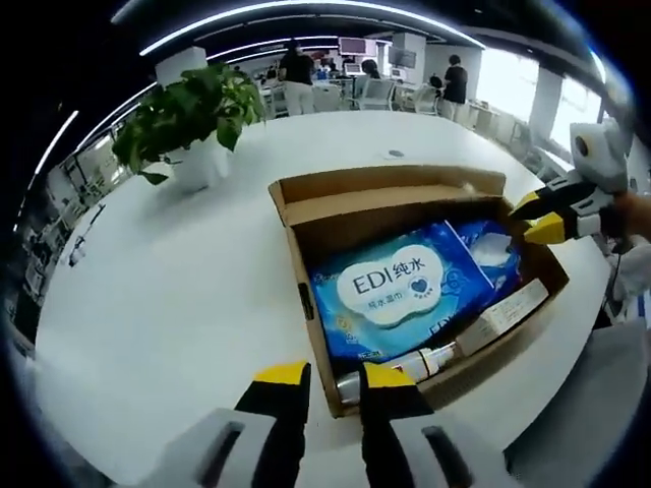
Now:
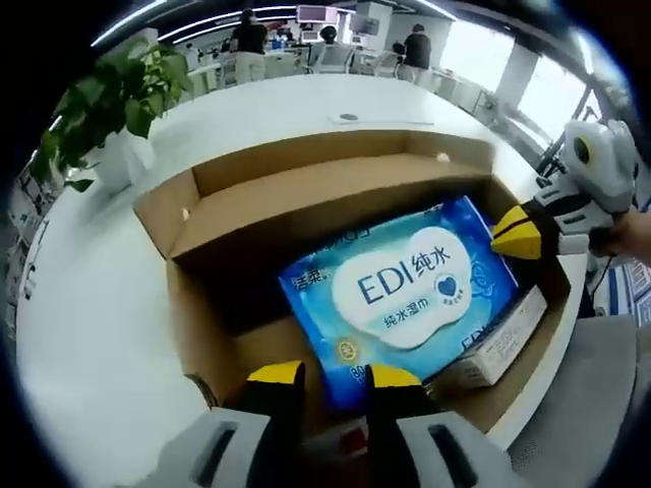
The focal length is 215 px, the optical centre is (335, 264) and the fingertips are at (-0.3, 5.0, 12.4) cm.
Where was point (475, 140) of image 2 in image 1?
[492, 172]
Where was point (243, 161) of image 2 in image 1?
[317, 181]
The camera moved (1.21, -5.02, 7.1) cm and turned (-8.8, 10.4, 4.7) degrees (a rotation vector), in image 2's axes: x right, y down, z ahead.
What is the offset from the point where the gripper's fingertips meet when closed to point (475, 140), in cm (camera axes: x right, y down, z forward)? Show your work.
Same point in image 1: (492, 172)
Lens distortion: too large to triangulate
Estimated depth ≈ 18.0 cm
Right of the camera ≈ 16.3 cm
Down from the camera ≈ -14.5 cm
Offset = (right, down, depth) − fingertips = (16.3, -14.5, 18.0) − (-0.3, 5.0, 12.4) = (16.6, -19.5, 5.6) cm
Between the fingers? no
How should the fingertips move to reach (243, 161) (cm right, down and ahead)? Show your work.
Same point in image 1: (317, 181)
Lens distortion: too large to triangulate
Estimated depth ≈ 20.4 cm
Right of the camera ≈ -10.3 cm
Down from the camera ≈ -11.6 cm
Offset = (right, down, depth) − fingertips = (-10.3, -11.6, 20.4) − (-0.3, 5.0, 12.4) = (-10.0, -16.6, 8.0) cm
Between the fingers? no
